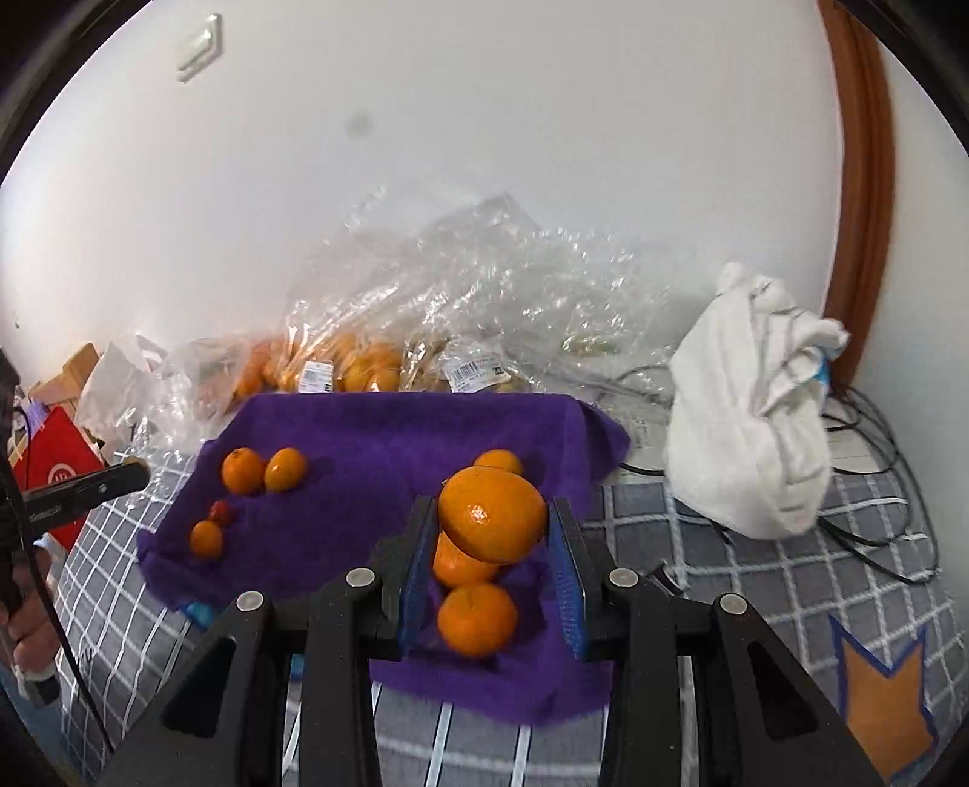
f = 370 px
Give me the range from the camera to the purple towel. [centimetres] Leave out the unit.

30

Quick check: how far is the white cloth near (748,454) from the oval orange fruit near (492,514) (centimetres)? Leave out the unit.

16

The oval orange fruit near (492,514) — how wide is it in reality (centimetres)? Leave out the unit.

3

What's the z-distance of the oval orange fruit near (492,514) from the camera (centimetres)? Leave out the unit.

11

